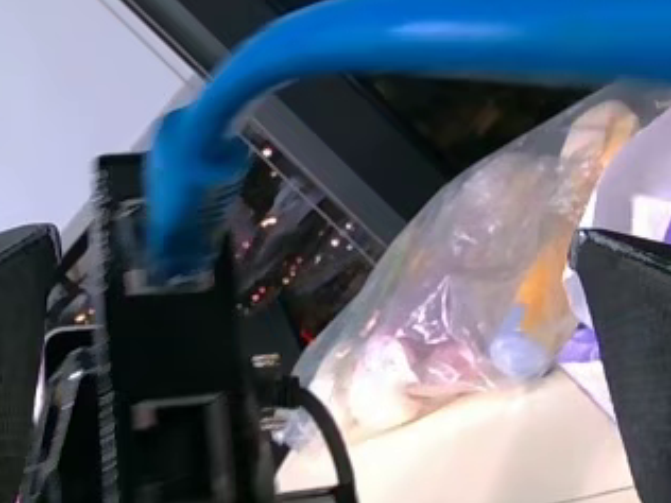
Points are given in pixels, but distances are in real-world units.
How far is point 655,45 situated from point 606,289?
5.1cm

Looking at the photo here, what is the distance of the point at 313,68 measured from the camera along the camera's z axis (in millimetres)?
71

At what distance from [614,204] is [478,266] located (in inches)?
7.36

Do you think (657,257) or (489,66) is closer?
(489,66)

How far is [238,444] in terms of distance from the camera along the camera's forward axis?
0.116m

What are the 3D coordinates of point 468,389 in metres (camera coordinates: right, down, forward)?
(0.082, 0.086, 0.542)

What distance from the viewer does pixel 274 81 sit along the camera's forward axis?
0.076 meters

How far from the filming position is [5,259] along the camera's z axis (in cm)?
8.1

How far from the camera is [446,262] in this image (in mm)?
600

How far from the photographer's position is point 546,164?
1.976 feet

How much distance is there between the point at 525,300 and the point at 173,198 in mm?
438

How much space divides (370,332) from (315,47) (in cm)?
53.6

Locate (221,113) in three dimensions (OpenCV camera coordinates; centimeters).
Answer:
(-1.2, -1.4, 8.4)

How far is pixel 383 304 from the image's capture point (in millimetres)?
617

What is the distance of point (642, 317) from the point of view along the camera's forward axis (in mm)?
92

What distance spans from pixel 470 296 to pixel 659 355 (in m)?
0.475

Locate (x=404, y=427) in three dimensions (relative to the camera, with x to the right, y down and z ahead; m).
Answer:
(0.048, 0.124, 0.609)

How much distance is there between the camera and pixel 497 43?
2.30 inches

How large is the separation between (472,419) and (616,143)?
20.1 centimetres
